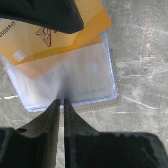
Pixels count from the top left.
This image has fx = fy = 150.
The axial distance from the jaws to the gold card @ (25,38) is 2.3 centimetres.
Horizontally, the card holder @ (88,82) is offset from the gripper to the right.
For the fingertips to be even with the card holder @ (88,82), the arm must advance 1.3 centimetres.
